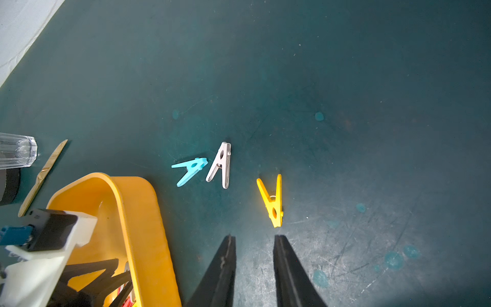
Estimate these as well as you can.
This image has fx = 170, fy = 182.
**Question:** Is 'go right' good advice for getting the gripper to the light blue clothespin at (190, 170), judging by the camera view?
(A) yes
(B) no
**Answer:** B

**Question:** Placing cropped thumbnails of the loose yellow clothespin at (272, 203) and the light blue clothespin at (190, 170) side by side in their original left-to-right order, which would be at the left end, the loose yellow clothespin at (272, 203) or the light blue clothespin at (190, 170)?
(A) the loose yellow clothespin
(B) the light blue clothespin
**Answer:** B

